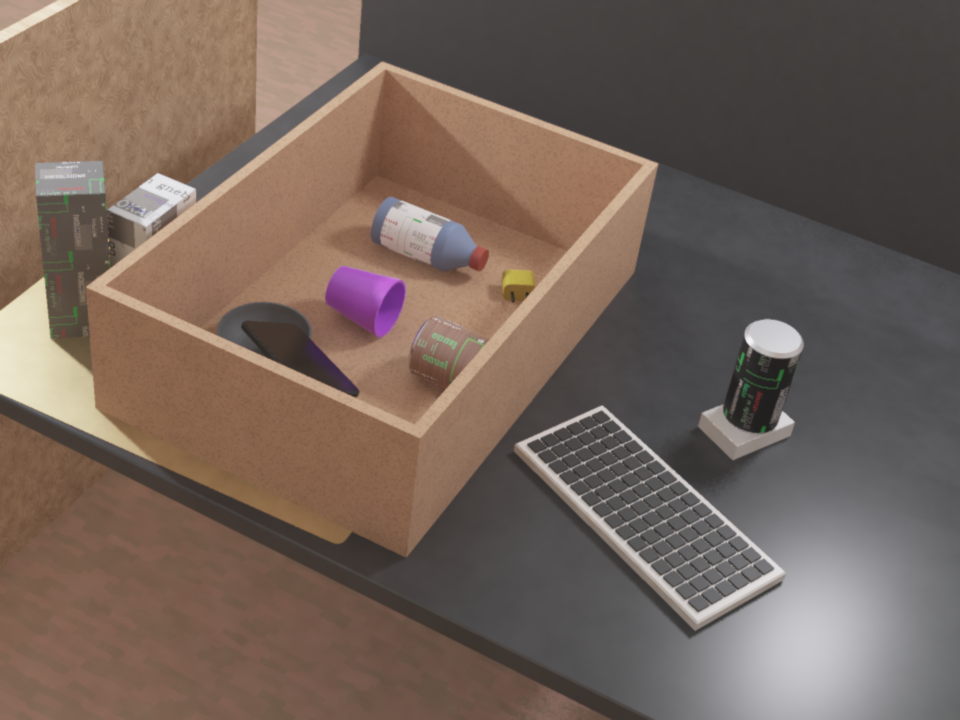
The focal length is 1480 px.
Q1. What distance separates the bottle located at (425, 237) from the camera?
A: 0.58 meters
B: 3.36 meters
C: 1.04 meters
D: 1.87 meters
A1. D: 1.87 meters

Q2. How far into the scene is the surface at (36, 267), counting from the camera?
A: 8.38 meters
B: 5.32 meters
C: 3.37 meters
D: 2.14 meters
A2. D: 2.14 meters

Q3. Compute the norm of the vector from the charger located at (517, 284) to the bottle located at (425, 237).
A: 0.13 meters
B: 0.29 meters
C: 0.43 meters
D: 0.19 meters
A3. A: 0.13 meters

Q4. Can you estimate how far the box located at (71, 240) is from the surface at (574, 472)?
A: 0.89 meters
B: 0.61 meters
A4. B: 0.61 meters

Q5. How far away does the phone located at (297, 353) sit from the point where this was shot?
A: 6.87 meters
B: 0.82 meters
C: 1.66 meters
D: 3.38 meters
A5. C: 1.66 meters

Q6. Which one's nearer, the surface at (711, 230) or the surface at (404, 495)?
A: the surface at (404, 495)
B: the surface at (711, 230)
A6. A: the surface at (404, 495)

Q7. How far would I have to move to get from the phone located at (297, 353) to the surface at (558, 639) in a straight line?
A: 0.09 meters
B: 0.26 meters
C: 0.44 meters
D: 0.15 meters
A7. C: 0.44 meters

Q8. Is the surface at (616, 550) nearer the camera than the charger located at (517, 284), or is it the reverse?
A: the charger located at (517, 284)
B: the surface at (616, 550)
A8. B: the surface at (616, 550)

